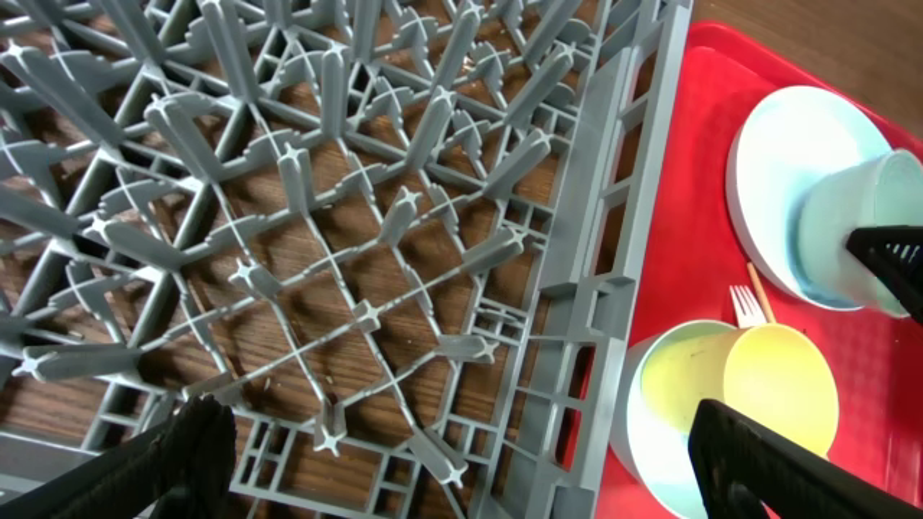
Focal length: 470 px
Prompt: Swinging the camera left or right: which one points it more away from the yellow cup?
Response: left

Prompt: Mirror this picture across its vertical midline: is the yellow cup now right or left of centre?
Response: left

Prompt: When adding a border on one side to centre the red serving tray @ (736, 72), which side gets the border, right or left?
Response: right

Prompt: Which side of the red serving tray @ (736, 72) would you tap to send it away from the middle of the picture, right or left?
Response: left

